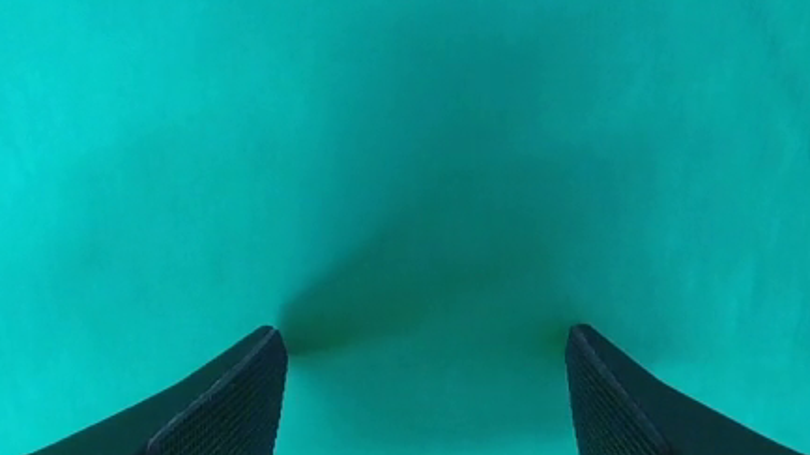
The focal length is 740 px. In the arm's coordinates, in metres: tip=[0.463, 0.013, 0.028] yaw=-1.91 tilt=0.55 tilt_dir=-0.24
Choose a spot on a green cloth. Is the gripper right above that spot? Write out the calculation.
Green cloth: pixel (427, 83)
Spot straight below the gripper: (426, 330)
Offset right in the picture: about 0.002 m
Offset up in the picture: about 0.051 m
Picture right, in the arm's axes = (cos(yaw), sin(yaw)) = (cos(-1.91), sin(-1.91)) = (-0.333, -0.943)
Picture up, in the arm's axes = (-sin(yaw), cos(yaw)) = (0.943, -0.333)
Move = offset right * picture right + offset up * picture up = 0.002 * (-0.333, -0.943) + 0.051 * (0.943, -0.333) = (0.047, -0.019) m
Goal = tip + move = (0.463, 0.013) + (0.047, -0.019) = (0.510, -0.006) m
Distance to move = sqrt(0.047^2 + (-0.019)^2) = 0.051 m
Lined up (within 0.02 m)? 0.051 >= 0.02, so no
